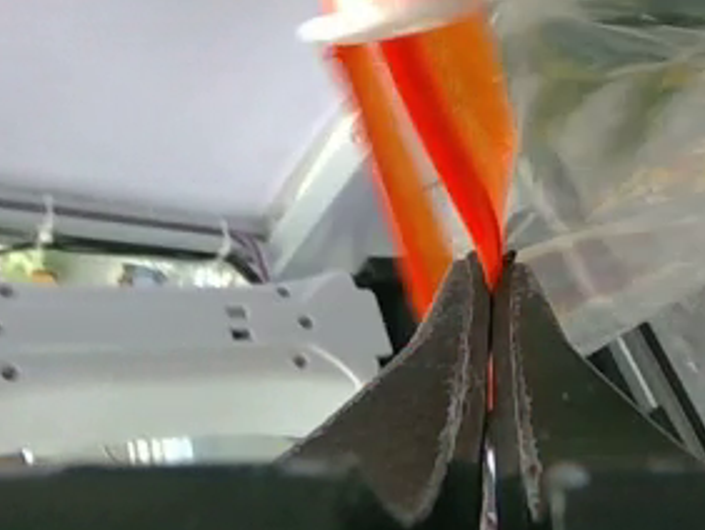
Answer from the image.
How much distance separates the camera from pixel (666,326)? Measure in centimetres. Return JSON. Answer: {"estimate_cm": 49.5}
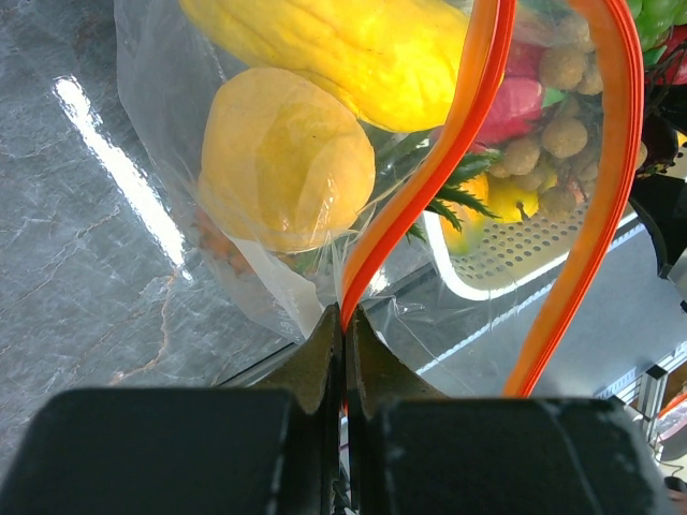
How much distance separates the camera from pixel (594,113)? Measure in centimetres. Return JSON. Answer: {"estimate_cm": 27.7}
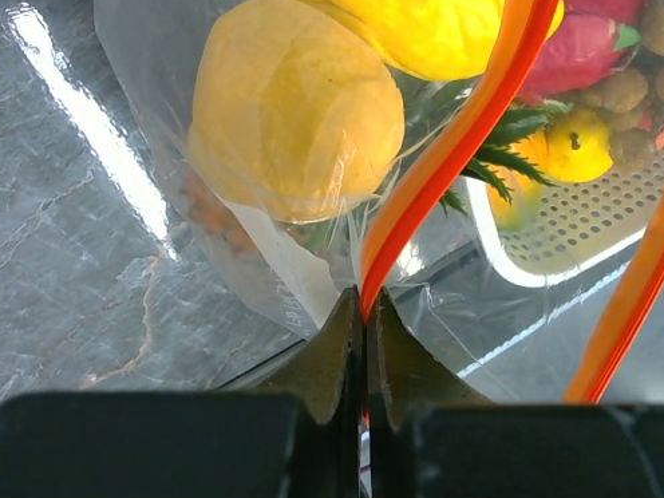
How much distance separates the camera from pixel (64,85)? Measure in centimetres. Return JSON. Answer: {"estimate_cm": 28.1}
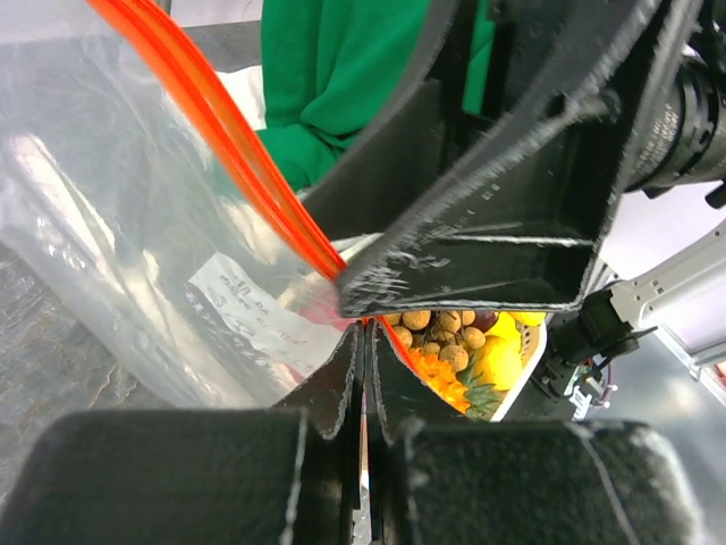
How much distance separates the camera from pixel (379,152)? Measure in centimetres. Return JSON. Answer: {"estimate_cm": 17.7}
